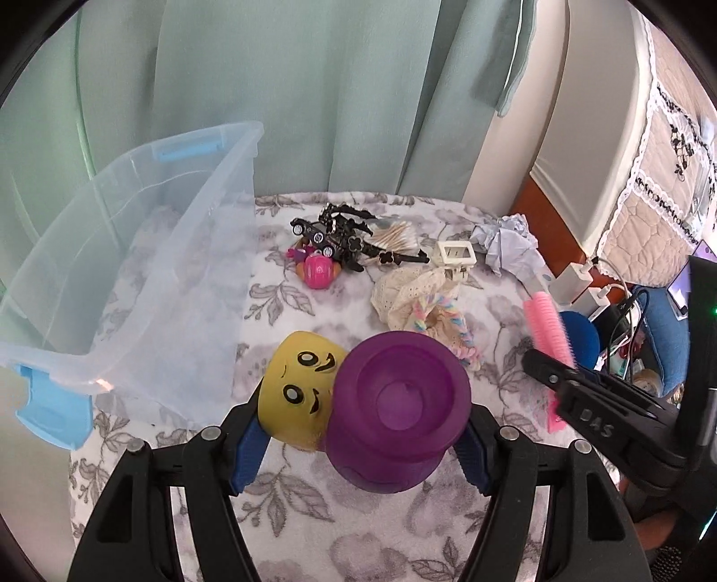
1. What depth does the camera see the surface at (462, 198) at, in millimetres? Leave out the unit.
448
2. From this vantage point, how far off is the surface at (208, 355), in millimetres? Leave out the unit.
172
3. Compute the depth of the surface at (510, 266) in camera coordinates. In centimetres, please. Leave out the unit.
32.5
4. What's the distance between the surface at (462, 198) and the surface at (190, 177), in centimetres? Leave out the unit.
43.9
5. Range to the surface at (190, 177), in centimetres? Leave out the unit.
27.4
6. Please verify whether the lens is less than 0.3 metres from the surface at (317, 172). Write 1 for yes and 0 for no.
0
